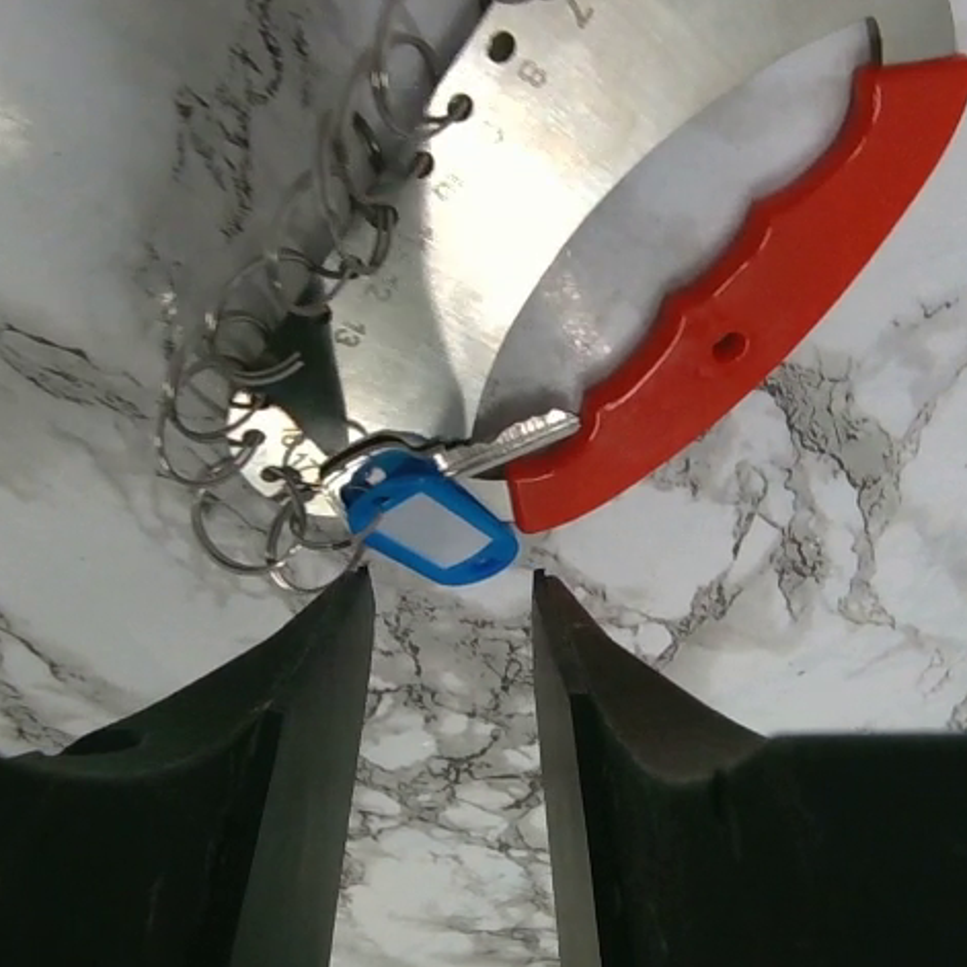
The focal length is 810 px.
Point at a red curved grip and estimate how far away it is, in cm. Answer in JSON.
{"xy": [733, 325], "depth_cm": 15.4}
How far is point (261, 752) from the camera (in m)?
0.075
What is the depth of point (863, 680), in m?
0.276
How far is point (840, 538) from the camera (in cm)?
21.7
